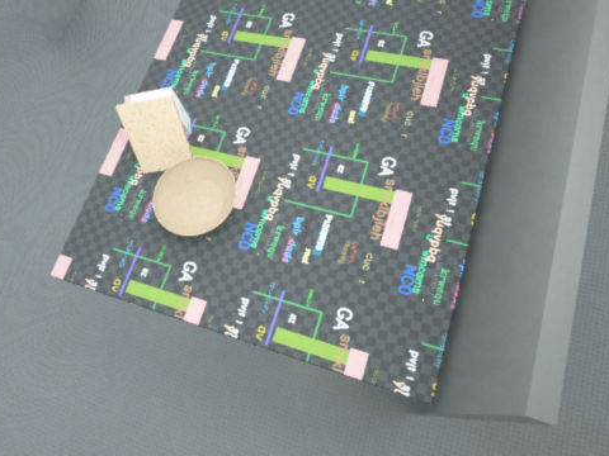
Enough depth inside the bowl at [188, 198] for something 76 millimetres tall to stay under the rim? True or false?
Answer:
False
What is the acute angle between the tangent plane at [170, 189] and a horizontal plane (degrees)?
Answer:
Approximately 42 degrees
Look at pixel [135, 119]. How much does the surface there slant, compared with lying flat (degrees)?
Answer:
Approximately 58 degrees
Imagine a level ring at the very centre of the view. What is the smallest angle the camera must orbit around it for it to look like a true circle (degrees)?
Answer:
Approximately 21 degrees
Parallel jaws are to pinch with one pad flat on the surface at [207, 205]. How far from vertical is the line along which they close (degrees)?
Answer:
Approximately 0 degrees
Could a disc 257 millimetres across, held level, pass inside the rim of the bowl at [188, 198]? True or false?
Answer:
False
